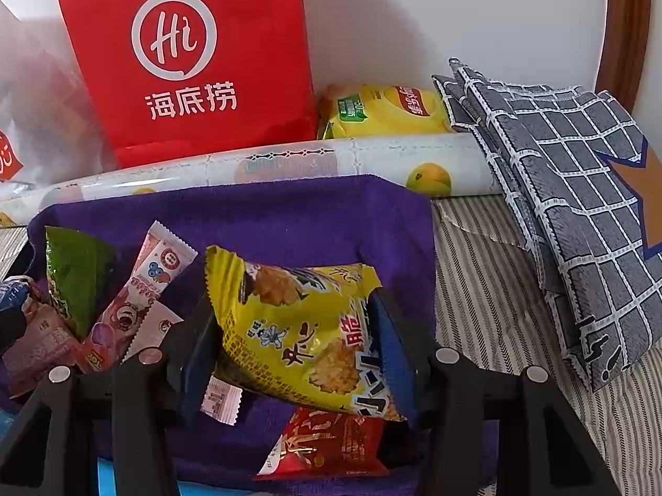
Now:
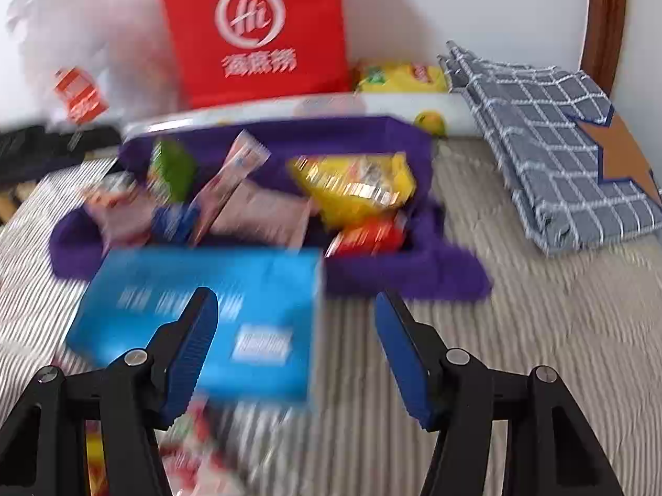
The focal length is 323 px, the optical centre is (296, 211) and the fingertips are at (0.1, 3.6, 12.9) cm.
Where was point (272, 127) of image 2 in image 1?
[207, 198]
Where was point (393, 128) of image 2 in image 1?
[378, 194]
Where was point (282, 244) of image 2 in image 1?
[207, 415]
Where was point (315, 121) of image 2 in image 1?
[265, 187]
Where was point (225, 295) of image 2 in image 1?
out of view
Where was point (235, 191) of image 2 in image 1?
[146, 316]
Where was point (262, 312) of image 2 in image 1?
out of view
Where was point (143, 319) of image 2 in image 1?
out of view
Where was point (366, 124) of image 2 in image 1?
[338, 189]
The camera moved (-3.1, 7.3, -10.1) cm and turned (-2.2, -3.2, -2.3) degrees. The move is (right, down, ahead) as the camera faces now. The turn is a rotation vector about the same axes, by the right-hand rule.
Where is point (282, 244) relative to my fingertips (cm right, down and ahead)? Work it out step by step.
Match in image 1: (207, 415)
Lens distortion: too large to triangulate
Depth by eye ≈ 25.4 cm
Right of the camera = (x - centre x) × depth / focal length = (282 - 296) × 25.4 / 323 = -1.1 cm
Down from the camera = (y - centre y) × depth / focal length = (244 - 211) × 25.4 / 323 = 2.6 cm
From the fingertips = (right, down, depth) - fingertips = (-1.1, 2.6, 25.4) - (0.1, 3.6, 12.9) = (-1.2, -1.0, 12.5) cm
Is that point where the fingertips would close? no
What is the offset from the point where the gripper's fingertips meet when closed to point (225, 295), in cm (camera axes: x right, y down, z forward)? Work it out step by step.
Match in image 1: out of view, so can't triangulate
Depth by eye ≈ 16.5 cm
Right of the camera ≈ -3.7 cm
Down from the camera ≈ 4.5 cm
From the fingertips = (right, down, depth) - fingertips = (-3.7, 4.5, 16.5) - (0.1, 3.6, 12.9) = (-3.8, 0.9, 3.6) cm
Is that point where the fingertips would close? no
